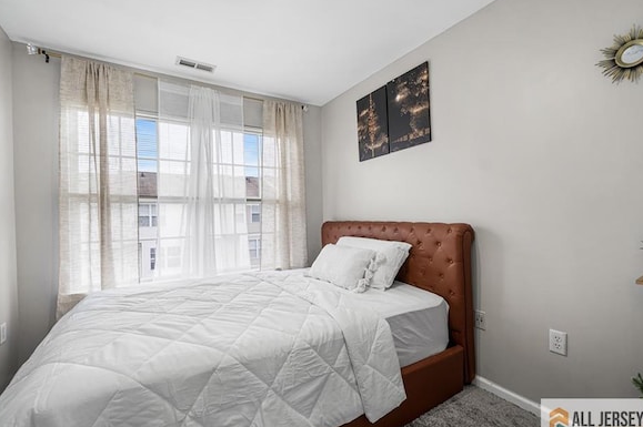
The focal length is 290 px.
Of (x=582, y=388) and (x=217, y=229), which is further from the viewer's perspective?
(x=217, y=229)

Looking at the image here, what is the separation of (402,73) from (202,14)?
64.1 inches

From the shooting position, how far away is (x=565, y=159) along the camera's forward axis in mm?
1541

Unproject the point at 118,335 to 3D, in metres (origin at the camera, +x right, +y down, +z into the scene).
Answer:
(-0.90, 0.54, 1.31)

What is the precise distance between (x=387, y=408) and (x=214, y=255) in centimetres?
214

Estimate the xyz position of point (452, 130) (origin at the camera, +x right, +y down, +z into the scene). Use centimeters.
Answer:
(98, -62, 214)

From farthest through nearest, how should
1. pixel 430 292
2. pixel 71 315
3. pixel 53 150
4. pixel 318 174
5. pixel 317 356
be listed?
pixel 318 174 → pixel 53 150 → pixel 430 292 → pixel 71 315 → pixel 317 356

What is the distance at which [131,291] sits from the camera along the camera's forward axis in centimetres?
209

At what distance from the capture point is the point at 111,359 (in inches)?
43.5

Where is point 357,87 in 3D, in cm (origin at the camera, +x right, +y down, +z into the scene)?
(38, -136, 310)

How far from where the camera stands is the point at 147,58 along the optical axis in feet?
8.43

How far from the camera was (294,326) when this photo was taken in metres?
1.42

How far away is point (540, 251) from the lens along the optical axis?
1665 mm

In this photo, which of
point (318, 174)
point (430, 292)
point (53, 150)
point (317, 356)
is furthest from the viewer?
point (318, 174)

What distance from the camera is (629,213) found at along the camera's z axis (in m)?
1.33

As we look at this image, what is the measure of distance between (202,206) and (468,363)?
2.64 metres

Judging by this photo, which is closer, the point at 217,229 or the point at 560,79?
the point at 560,79

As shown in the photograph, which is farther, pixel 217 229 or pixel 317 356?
pixel 217 229

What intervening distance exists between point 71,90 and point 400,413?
133 inches

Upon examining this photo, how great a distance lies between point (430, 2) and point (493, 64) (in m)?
0.59

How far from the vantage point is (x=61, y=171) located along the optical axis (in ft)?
7.87

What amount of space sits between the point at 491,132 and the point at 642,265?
1035 mm

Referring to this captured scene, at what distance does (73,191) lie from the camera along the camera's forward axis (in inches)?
96.3
